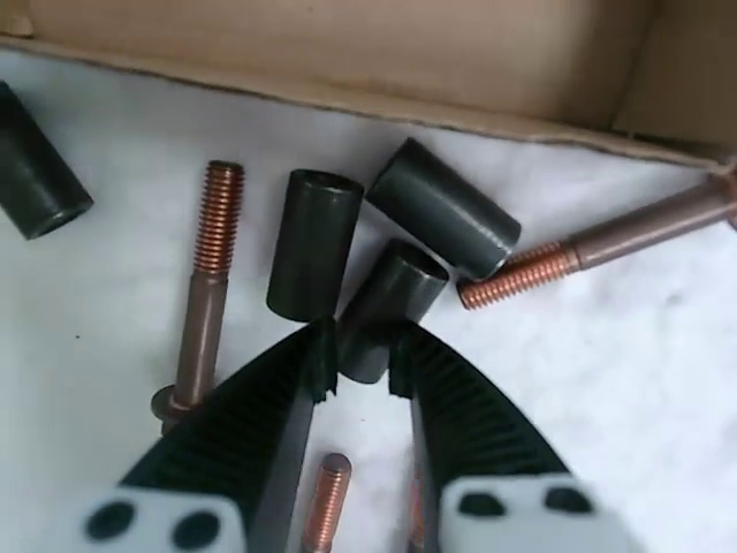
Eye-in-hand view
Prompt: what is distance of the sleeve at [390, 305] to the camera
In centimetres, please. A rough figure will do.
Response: Its depth is about 13 centimetres.

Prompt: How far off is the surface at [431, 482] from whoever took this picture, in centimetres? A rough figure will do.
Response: Estimated at 9 centimetres.

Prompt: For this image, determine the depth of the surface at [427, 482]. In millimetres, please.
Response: I'd say 90 millimetres.

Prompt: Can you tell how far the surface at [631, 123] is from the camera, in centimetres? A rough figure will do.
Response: 11 centimetres.

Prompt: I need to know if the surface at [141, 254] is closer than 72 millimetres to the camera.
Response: No.

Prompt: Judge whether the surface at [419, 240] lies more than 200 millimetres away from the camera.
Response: No.

